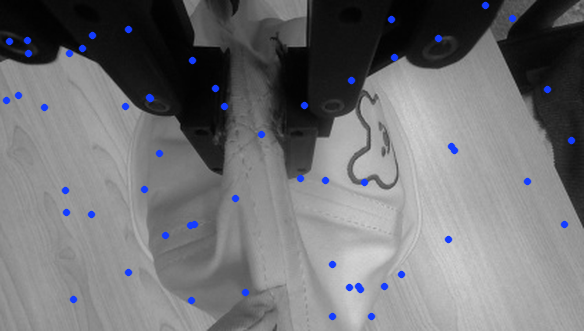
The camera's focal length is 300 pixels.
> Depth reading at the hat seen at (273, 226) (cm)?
It's 8.1 cm away.
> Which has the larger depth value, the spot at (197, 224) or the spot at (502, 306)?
Looks like the spot at (502, 306).
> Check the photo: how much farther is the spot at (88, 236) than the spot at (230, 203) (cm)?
18.0 cm, approximately.
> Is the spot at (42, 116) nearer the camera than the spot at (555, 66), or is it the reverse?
The closer one is the spot at (42, 116).
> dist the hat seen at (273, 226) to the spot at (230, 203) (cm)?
Approximately 1.4 cm.
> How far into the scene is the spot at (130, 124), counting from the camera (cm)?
Estimated at 26.7 cm.
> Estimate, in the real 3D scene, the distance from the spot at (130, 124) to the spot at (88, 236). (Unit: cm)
I get 10.6 cm.
